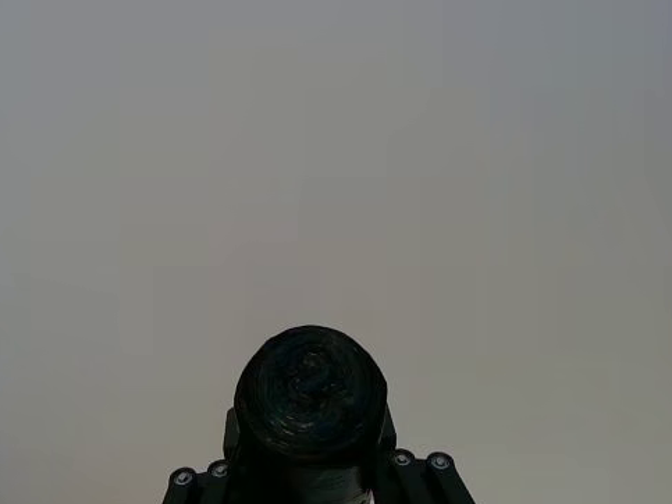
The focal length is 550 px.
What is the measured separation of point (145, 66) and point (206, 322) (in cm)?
16.2

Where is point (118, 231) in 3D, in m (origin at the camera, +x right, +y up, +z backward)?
(-0.133, 0.012, -0.325)

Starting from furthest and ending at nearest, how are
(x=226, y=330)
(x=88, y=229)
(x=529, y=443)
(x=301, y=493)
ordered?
(x=529, y=443)
(x=226, y=330)
(x=88, y=229)
(x=301, y=493)

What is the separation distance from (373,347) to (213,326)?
0.359ft

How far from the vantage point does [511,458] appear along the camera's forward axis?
0.429 metres

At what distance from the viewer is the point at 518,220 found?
36.6cm

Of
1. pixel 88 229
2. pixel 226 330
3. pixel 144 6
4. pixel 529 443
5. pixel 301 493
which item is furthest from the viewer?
pixel 529 443

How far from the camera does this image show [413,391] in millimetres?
396

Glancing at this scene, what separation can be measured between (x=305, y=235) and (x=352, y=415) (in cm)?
22.3

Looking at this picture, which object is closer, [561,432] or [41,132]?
[41,132]

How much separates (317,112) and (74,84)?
0.139m

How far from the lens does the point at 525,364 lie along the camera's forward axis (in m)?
0.403

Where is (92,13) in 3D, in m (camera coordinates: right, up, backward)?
(-0.132, 0.130, -0.285)

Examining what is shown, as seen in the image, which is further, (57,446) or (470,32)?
(57,446)

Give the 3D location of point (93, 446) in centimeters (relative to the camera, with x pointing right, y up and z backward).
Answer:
(-16.8, -13.5, -36.9)

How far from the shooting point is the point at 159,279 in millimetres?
339

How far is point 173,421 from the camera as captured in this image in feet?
1.222

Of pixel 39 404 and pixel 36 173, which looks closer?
pixel 36 173

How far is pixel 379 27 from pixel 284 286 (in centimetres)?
16.6

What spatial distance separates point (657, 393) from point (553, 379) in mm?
87

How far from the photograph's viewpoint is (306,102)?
1.047ft

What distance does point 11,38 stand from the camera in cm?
28.2

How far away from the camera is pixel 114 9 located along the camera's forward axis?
0.286 m
